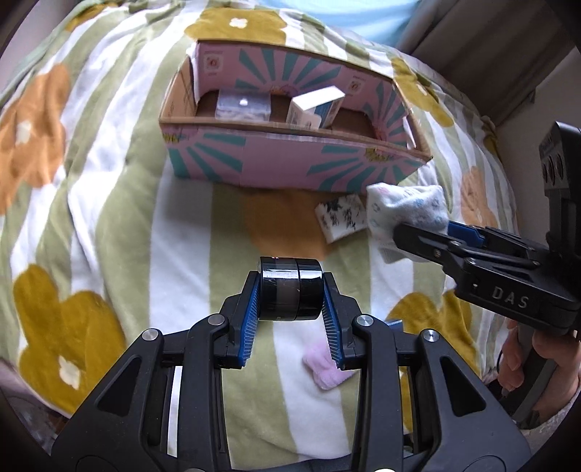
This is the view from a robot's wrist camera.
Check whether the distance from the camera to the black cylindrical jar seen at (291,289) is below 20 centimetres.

Yes.

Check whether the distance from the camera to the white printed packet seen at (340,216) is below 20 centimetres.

No.

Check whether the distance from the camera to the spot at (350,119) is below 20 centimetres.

No.

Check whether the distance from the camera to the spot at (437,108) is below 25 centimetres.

No.

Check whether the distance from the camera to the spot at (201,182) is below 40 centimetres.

Yes.

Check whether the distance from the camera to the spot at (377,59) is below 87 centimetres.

Yes.

